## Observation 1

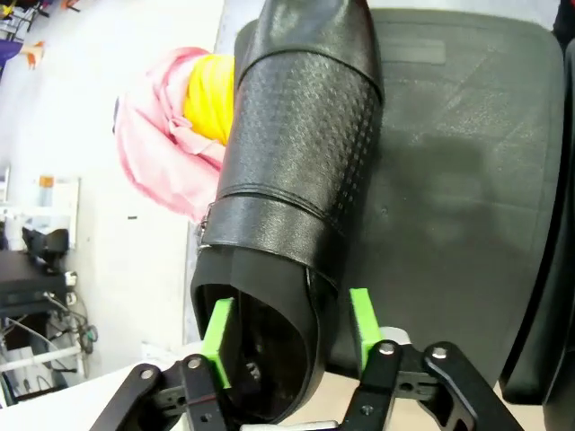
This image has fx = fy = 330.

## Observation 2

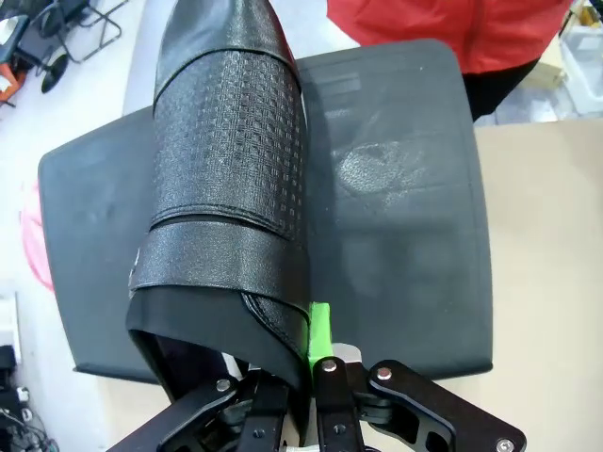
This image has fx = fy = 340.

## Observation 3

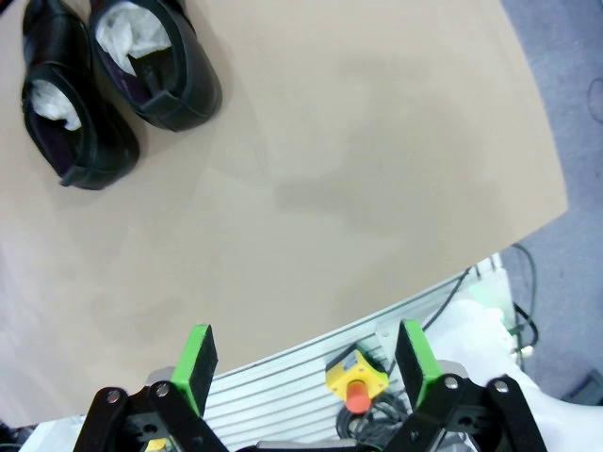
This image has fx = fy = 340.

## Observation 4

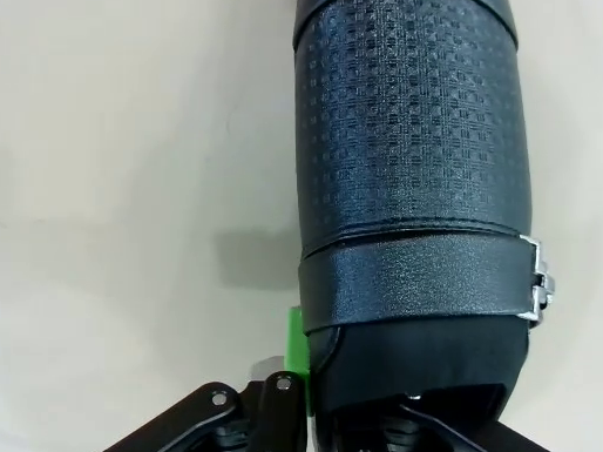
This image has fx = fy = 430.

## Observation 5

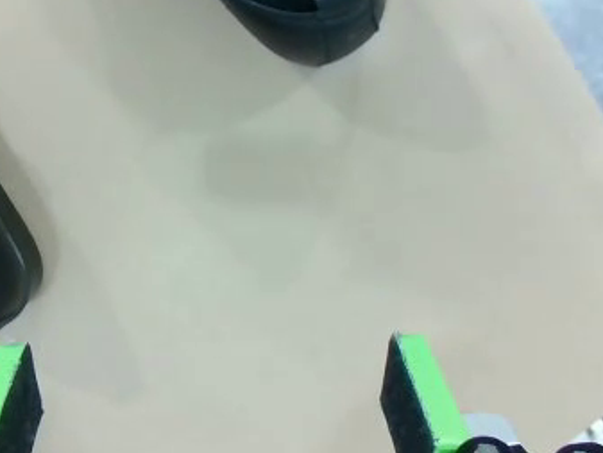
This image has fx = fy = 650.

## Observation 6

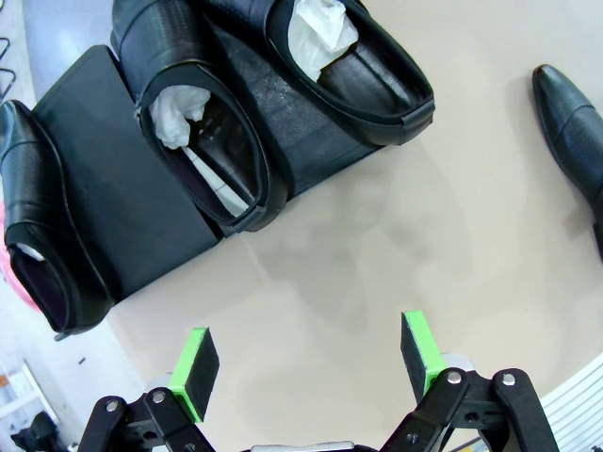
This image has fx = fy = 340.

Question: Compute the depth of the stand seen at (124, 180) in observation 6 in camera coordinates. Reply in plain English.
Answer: That's 12.2 inches.

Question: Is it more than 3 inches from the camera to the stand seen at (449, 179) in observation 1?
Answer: yes

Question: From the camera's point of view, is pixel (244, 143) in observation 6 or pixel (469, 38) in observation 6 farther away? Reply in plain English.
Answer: Pixel (469, 38) in observation 6 is farther.

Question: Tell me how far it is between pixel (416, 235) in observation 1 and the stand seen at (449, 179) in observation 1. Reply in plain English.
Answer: About 1.6 inches, straight-line.

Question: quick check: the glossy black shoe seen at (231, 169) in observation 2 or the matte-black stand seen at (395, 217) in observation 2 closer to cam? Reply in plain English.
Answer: The glossy black shoe, it seems.

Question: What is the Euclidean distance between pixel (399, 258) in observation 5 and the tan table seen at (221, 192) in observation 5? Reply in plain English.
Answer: Best guess: 4.2 inches.

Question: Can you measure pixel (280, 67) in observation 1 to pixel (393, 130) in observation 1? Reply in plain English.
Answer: Somewhere around 2.9 inches.

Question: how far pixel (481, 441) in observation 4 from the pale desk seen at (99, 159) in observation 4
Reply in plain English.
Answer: roughly 7.2 inches

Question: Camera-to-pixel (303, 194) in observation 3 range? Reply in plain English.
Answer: Around 13.4 inches.

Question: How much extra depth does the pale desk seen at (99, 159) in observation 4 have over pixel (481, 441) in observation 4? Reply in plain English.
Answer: Depth difference is 3.9 inches.

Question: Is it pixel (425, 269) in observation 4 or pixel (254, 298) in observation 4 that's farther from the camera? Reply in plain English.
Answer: The more distant is pixel (254, 298) in observation 4.

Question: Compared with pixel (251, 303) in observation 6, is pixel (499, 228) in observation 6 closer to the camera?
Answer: yes

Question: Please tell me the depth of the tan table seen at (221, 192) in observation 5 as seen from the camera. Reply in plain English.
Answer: Roughly 13.8 inches from the viewpoint.

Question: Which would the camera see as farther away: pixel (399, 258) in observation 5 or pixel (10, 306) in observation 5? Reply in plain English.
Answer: That's pixel (399, 258) in observation 5.

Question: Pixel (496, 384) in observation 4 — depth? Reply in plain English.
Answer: Pixel (496, 384) in observation 4 sits about 3.7 inches away.

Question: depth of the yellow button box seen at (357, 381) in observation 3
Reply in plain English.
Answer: Roughly 19.8 inches from the viewpoint.

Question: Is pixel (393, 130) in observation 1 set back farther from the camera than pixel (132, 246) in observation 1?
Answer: no

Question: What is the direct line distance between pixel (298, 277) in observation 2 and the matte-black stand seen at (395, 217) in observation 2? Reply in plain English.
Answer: roughly 5.1 inches

